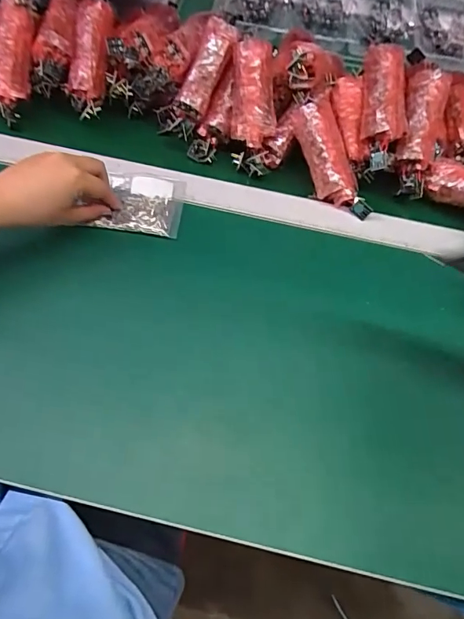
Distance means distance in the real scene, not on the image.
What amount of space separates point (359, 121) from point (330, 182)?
0.08 metres

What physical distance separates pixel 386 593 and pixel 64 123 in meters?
1.08

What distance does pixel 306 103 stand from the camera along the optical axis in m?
0.46

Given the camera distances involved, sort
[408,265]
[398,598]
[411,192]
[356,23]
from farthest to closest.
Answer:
[398,598] > [356,23] > [411,192] > [408,265]

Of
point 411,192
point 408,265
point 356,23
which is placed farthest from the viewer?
point 356,23

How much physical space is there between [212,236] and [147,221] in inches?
2.62

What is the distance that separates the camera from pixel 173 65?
467 mm

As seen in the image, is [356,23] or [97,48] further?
[356,23]

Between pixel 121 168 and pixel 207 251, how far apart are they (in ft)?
0.45

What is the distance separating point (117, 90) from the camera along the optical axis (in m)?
0.50

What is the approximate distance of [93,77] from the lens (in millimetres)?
470

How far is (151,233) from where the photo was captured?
0.45 metres

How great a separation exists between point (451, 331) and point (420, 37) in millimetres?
480

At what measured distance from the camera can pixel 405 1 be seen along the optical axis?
2.247 feet

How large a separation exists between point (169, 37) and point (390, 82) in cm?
23.2

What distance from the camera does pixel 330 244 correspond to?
1.521 ft

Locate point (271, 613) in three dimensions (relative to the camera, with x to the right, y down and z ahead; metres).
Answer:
(0.084, 0.659, 1.006)

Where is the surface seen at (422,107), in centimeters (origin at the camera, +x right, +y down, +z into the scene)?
(20.1, -21.4, 47.4)

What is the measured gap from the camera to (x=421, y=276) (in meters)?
0.44

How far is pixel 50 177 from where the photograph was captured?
1.231 ft

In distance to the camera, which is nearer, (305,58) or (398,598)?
(305,58)

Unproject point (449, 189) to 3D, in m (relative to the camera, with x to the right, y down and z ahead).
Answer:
(0.233, -0.129, 0.486)
